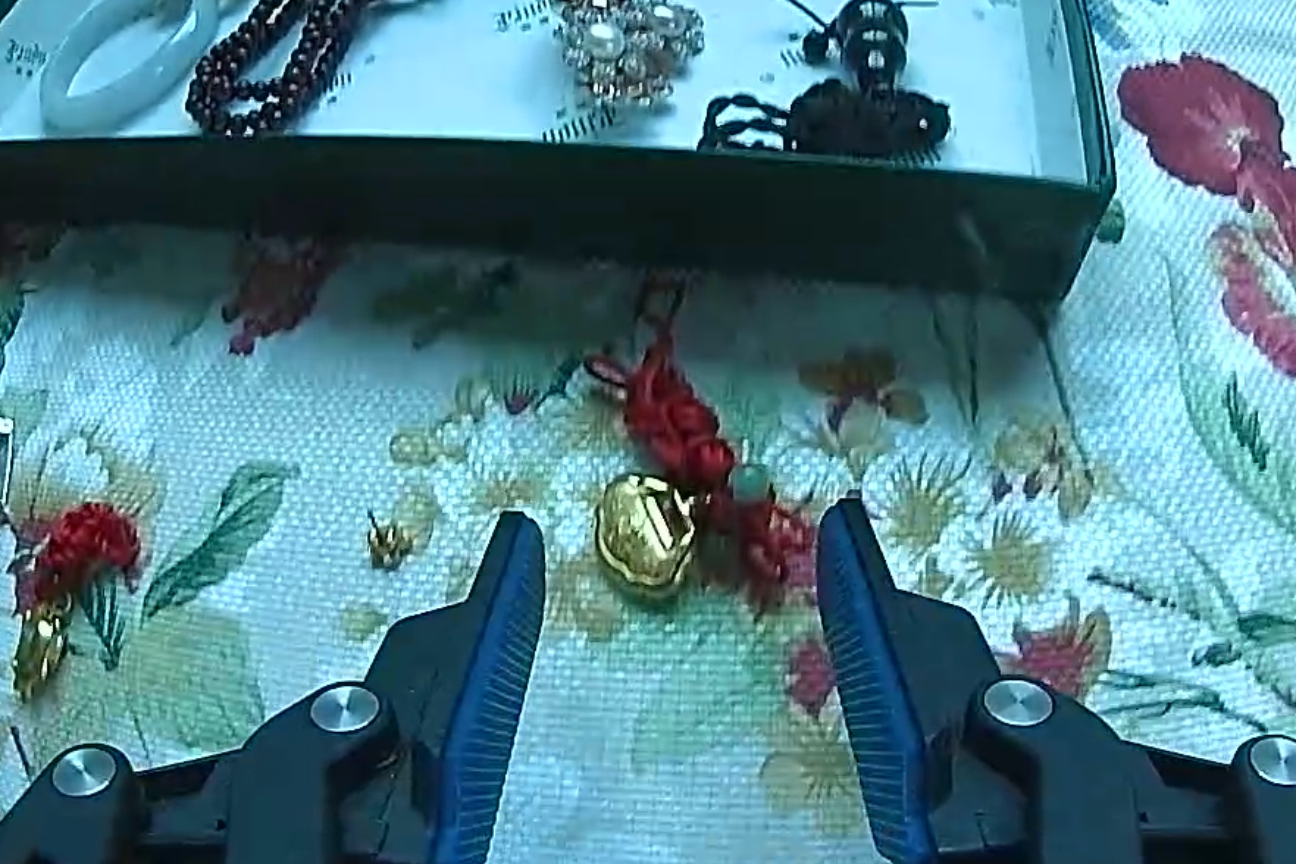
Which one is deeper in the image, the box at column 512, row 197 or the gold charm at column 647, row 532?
The box
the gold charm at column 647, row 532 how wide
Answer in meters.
0.017 meters
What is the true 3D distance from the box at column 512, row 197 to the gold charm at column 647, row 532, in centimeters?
6.7 centimeters
